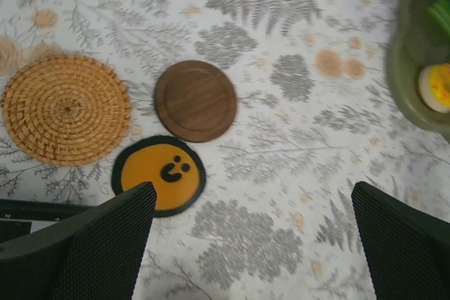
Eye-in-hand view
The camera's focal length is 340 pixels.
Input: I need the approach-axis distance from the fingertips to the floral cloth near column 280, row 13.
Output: ~31.8 cm
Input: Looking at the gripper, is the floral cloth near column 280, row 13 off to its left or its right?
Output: right
